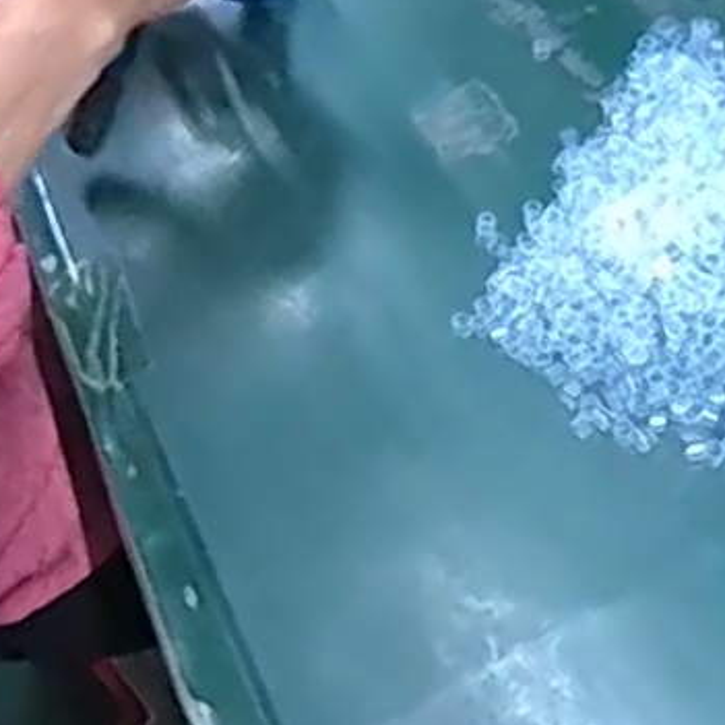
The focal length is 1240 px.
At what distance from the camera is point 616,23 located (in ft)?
2.059

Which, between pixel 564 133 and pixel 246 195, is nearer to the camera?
pixel 564 133

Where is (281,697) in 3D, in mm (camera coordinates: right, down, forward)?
(-27, 117, 461)

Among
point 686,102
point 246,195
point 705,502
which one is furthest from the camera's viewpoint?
point 246,195

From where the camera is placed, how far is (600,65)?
613 millimetres

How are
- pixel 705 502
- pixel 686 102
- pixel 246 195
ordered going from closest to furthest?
pixel 705 502, pixel 686 102, pixel 246 195

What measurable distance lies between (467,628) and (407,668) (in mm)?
26

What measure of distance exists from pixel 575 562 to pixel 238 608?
127 mm

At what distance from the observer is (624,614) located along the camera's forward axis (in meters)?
0.461

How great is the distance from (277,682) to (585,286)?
0.660 feet

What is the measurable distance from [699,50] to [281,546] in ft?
1.031

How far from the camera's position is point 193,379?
554mm

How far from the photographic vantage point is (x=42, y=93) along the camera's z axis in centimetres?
51.5

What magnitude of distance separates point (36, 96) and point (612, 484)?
0.281m

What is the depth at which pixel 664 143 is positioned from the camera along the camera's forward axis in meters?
0.557

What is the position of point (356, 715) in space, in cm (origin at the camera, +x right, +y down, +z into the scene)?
(-0.1, 12.2, 45.6)

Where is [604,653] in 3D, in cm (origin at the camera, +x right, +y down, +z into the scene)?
(8.7, 10.3, 45.4)

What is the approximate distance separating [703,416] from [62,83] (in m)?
0.297

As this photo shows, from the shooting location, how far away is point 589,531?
48.1 cm

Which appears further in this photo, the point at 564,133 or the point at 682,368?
the point at 564,133

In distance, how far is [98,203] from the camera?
0.614 meters

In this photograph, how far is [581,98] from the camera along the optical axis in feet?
1.970

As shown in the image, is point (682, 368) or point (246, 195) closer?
point (682, 368)
